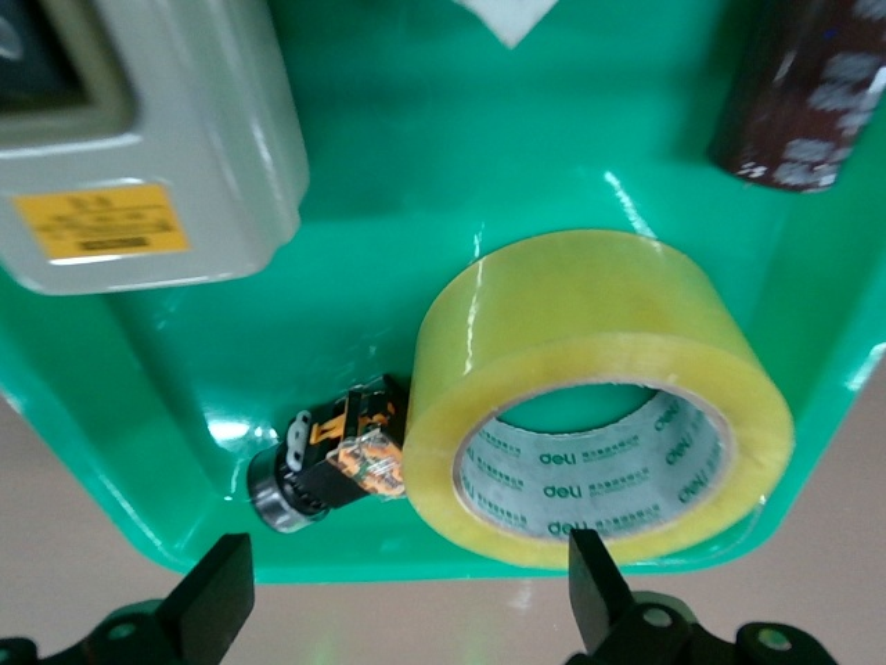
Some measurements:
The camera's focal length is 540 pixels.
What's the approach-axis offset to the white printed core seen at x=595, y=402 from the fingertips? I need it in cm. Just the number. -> 4.8
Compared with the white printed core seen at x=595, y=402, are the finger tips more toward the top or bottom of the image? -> bottom
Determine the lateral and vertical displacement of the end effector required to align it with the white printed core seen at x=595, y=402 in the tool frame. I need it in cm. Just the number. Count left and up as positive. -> (-6.8, 3.3)
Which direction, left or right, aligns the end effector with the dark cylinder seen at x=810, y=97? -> right
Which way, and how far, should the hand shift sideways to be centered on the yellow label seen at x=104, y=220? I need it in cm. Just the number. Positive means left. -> 5.7
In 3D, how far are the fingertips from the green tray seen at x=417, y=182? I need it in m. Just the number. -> 0.107
